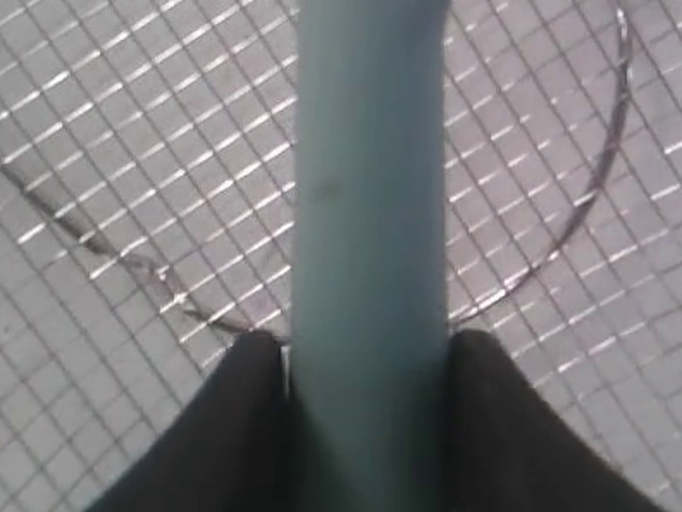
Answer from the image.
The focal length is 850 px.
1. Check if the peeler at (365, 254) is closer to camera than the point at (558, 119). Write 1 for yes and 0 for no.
1
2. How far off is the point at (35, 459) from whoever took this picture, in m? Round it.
0.17 m.
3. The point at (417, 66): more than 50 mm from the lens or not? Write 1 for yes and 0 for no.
1
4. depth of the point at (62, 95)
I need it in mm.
155 mm.
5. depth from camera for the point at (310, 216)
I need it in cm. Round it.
10 cm.
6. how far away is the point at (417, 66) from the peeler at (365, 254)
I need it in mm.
23 mm.
